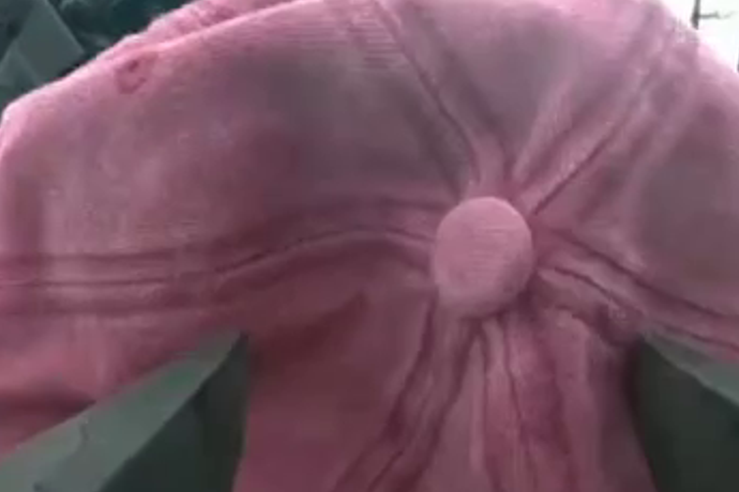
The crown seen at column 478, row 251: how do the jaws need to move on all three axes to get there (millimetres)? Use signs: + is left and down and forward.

[-6, -20, +1]

